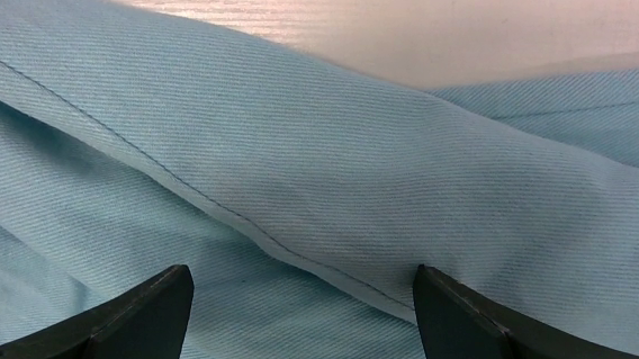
How far is the fabric near x=125, y=143 displaced sideways from the gripper fingers? (Unit: mm) Answer: left by 57
How much does the wrist need to advance for the fingertips to be even with the fabric near x=125, y=143? (Unit: mm) Answer: 29
